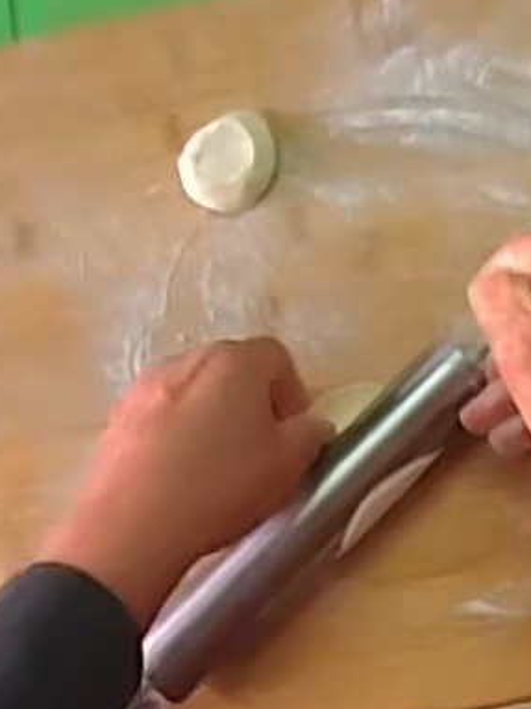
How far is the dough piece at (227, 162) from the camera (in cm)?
60.6
